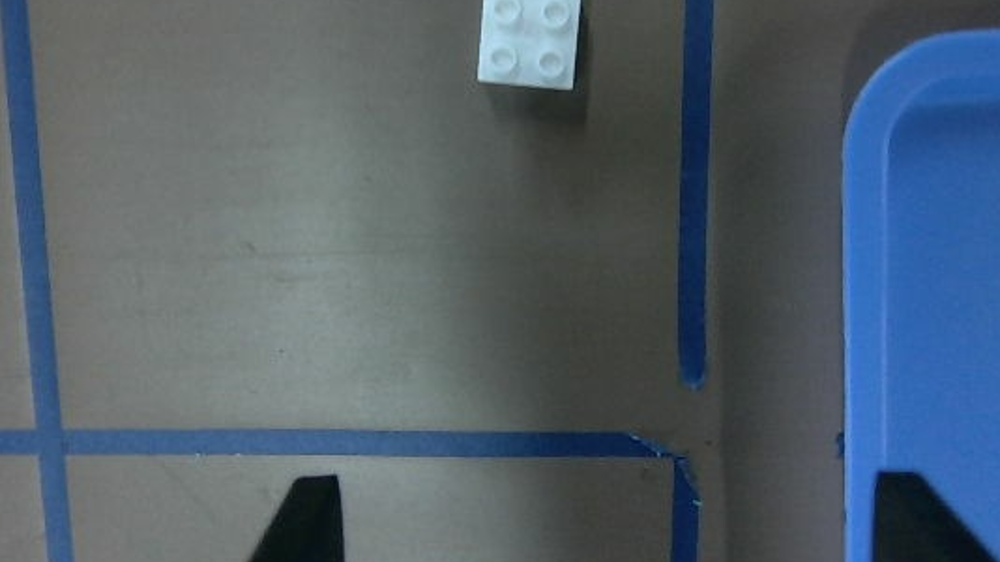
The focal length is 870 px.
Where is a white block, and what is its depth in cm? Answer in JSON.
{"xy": [529, 23], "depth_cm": 28.9}
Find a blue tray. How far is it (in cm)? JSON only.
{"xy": [991, 163], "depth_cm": 31.0}
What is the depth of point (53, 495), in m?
0.333
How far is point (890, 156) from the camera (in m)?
0.309
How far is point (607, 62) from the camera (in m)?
0.308
